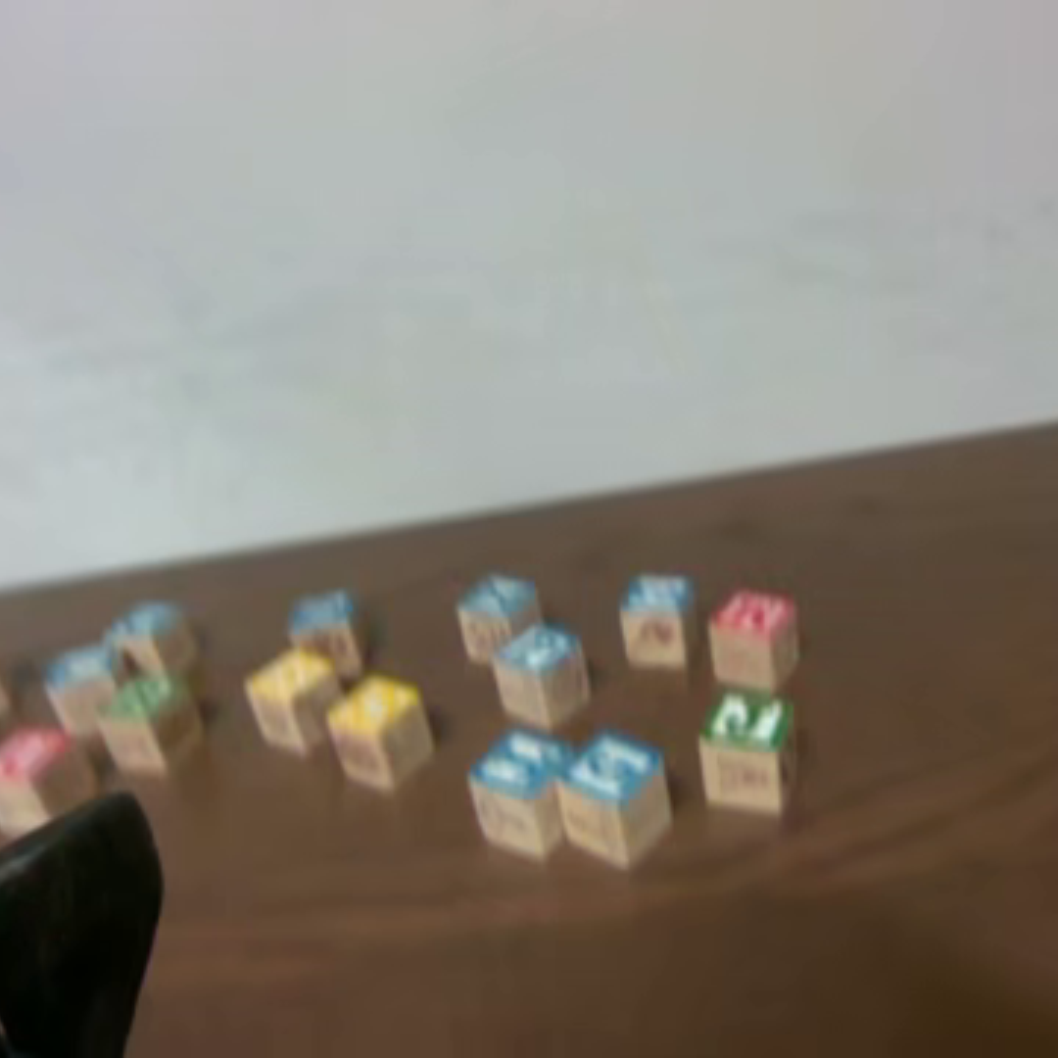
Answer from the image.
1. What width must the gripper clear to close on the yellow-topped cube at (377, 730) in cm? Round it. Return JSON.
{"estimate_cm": 4}
